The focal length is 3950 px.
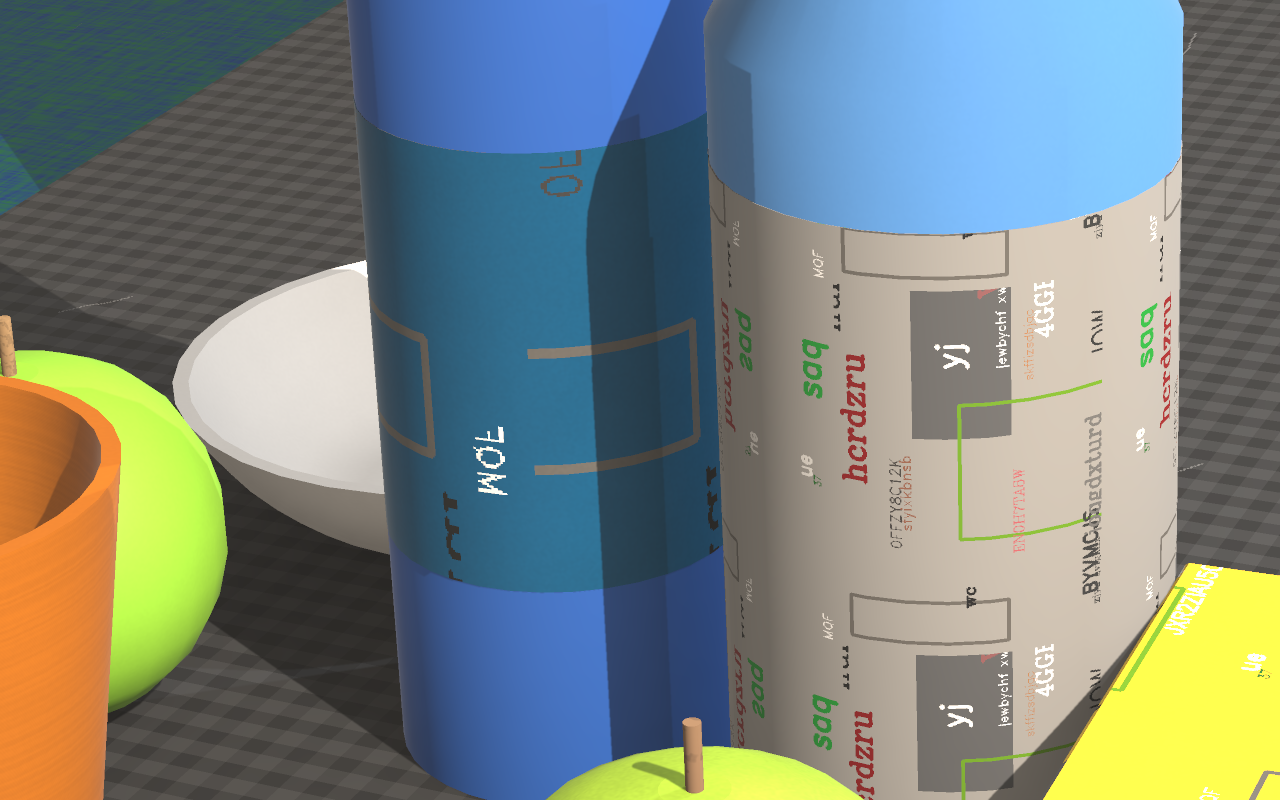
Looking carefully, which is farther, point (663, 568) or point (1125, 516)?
point (663, 568)

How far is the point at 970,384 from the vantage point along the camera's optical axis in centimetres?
56.1

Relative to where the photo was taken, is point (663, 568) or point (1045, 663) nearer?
point (1045, 663)

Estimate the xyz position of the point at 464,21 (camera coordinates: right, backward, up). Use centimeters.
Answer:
(-2.6, -59.4, 5.7)

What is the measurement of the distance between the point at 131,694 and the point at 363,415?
0.12m

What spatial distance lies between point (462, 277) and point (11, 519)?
0.08 m

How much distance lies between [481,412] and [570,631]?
1.58 inches

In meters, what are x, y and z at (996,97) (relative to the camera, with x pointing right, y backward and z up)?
(0.049, -0.544, 0.042)

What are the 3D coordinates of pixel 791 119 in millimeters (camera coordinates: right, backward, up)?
(21, -554, 39)

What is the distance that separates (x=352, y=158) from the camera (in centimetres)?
92.6

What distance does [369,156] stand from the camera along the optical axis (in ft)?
2.03

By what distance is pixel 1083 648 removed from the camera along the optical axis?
1.917ft

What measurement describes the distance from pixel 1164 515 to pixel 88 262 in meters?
0.35

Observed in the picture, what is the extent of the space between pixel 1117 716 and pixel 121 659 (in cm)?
18.1

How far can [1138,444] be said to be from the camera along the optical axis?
1.898 feet

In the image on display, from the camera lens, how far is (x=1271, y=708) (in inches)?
22.17

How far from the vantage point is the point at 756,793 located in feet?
1.73

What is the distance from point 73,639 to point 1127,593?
0.514ft

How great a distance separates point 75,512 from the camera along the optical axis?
22.74 inches

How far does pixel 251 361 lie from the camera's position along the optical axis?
0.77m
